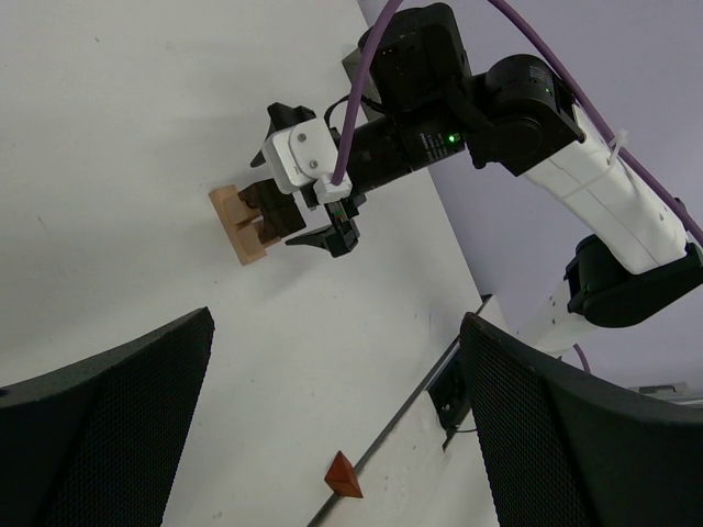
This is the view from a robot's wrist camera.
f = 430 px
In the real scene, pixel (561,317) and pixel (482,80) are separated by 305 mm, point to point.
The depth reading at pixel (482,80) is 349 mm.
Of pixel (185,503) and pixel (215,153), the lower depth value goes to pixel (185,503).
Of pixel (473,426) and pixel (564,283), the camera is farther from pixel (473,426).
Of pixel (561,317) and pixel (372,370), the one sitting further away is pixel (372,370).
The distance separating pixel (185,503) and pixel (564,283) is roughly 463 mm.
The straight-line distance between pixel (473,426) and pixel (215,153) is 647 mm.
